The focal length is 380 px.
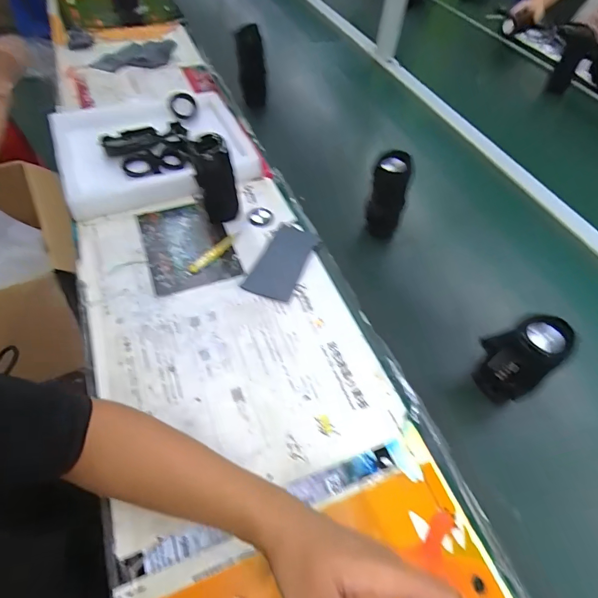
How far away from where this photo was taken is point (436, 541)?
417 millimetres

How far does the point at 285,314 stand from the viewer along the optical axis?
584 millimetres

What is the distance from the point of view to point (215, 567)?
391 millimetres

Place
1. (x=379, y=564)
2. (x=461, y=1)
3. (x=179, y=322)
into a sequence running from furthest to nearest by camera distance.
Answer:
1. (x=461, y=1)
2. (x=179, y=322)
3. (x=379, y=564)

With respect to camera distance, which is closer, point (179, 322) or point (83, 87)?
point (179, 322)

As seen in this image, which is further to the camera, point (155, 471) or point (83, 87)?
point (83, 87)

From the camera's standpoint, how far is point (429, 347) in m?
0.807

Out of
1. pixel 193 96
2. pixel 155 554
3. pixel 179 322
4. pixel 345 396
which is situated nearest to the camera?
pixel 155 554

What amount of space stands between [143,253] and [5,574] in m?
0.438

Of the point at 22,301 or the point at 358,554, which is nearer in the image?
the point at 358,554

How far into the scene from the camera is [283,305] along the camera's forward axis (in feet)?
1.946

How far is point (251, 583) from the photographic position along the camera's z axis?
1.264ft

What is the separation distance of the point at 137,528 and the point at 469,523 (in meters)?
0.369

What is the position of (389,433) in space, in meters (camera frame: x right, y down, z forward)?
(0.115, 0.172, 0.486)

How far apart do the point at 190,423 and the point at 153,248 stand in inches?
12.70

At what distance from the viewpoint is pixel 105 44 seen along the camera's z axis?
1.198m

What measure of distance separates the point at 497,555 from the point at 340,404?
0.233 meters

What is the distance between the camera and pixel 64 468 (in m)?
0.380

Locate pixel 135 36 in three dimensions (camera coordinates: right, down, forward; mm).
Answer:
(-524, -838, 1217)

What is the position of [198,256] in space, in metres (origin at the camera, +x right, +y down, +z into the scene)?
(-0.169, -0.071, 0.636)

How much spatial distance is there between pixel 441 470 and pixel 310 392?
185 mm

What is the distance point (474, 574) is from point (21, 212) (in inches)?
43.81

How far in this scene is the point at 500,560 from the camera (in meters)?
0.414
